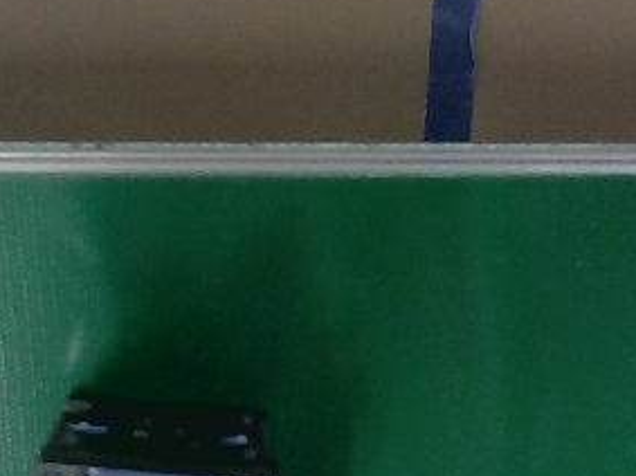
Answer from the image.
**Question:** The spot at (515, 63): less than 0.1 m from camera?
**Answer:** No

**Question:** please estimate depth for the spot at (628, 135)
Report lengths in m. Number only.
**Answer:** 0.235

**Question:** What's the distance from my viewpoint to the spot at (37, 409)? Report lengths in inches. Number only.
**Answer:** 6.5

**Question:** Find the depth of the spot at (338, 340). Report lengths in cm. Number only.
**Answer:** 16.7

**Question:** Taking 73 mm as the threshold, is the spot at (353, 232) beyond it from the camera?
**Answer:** Yes

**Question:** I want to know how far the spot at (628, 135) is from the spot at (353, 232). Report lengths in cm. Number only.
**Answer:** 9.7

